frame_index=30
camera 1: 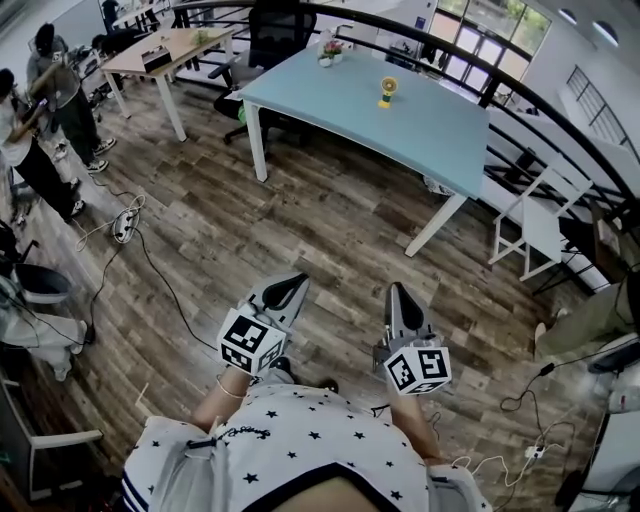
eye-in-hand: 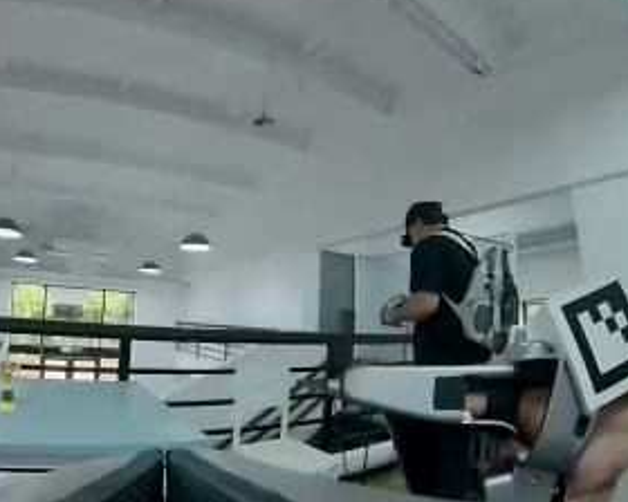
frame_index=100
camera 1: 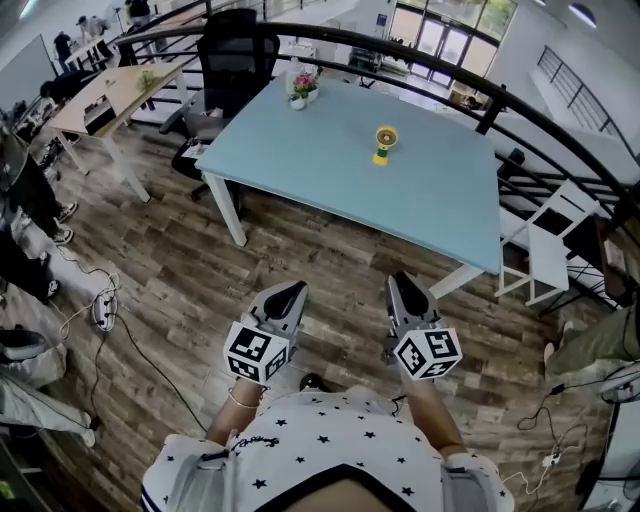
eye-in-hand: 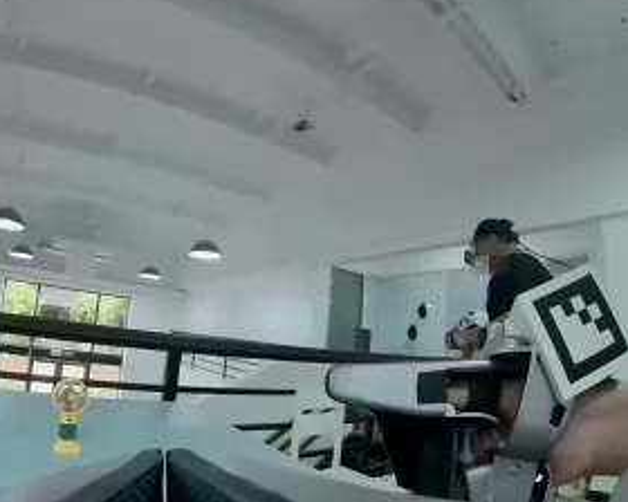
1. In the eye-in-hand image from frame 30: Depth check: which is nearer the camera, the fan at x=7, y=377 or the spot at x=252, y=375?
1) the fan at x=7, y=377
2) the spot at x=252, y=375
1
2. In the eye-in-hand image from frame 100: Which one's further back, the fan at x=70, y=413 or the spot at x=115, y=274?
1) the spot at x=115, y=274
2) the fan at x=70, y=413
1
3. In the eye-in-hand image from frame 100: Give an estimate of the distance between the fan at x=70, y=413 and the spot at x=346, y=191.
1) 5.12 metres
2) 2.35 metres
1
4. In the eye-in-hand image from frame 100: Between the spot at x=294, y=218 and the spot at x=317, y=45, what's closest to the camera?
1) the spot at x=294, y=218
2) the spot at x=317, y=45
2
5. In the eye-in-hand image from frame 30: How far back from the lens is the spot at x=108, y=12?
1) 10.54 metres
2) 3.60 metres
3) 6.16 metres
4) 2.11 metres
4
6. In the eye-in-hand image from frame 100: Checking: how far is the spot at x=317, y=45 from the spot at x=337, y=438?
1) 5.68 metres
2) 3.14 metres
2
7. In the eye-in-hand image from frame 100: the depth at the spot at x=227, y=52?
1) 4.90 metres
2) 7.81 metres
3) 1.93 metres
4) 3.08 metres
4
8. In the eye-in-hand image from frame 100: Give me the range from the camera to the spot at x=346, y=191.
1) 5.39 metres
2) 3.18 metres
1
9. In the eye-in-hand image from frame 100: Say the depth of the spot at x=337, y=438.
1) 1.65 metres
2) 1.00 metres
1
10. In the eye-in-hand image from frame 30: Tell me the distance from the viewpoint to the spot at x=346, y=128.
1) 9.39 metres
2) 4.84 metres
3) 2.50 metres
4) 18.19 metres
2
